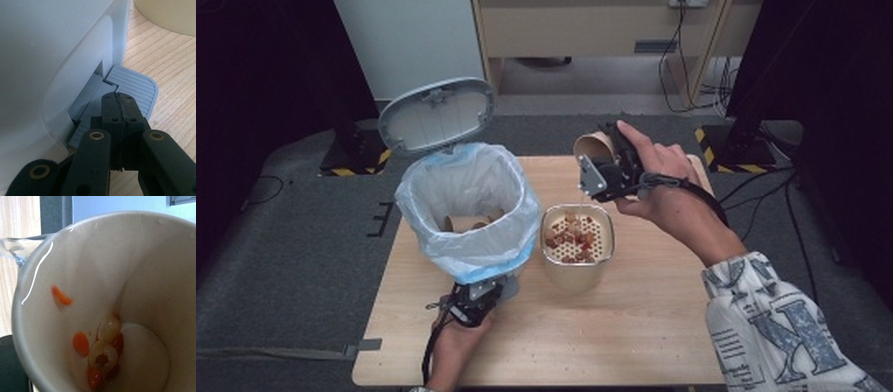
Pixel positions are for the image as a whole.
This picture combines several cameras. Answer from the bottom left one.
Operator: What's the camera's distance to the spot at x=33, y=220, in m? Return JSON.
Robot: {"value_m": 0.460}
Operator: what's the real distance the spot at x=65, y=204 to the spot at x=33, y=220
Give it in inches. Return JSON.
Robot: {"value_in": 49.8}
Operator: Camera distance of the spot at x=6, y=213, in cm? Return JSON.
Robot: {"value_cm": 39.0}
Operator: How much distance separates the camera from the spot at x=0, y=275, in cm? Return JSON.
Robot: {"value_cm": 37.8}
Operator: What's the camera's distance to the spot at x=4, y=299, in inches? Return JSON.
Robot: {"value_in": 15.2}
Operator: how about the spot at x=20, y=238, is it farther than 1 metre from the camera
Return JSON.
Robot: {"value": false}
